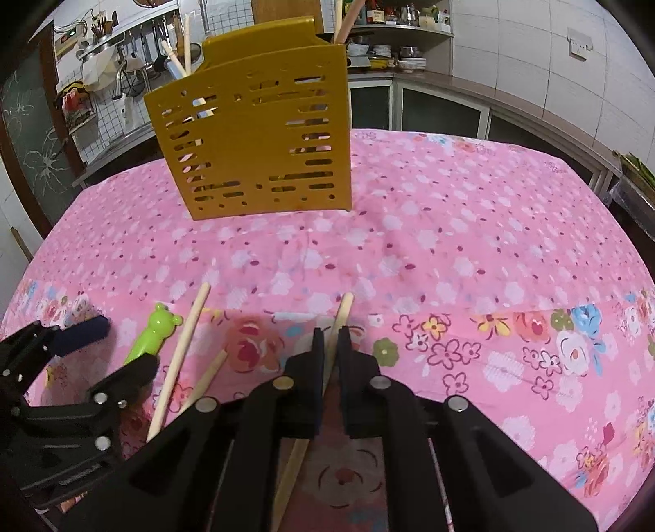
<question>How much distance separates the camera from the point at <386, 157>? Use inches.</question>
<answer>It's roughly 10.1 in from the lens.</answer>
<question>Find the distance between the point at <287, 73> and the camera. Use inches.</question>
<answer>Its depth is about 4.8 in.</answer>
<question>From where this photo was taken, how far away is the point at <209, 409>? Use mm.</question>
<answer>Close to 61 mm.</answer>
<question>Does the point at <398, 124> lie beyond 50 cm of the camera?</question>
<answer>Yes</answer>
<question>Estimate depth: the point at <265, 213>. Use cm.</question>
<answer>20.8 cm.</answer>
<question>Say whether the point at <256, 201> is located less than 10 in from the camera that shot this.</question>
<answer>Yes</answer>
